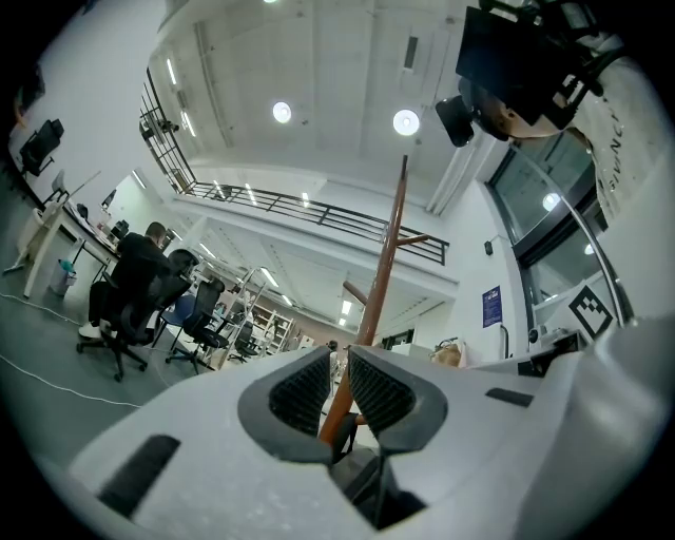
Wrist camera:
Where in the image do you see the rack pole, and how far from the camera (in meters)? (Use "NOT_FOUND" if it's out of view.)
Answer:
(385,264), 0.3m
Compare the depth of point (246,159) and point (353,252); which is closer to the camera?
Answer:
point (353,252)
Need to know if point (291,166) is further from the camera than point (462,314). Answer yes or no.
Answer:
yes
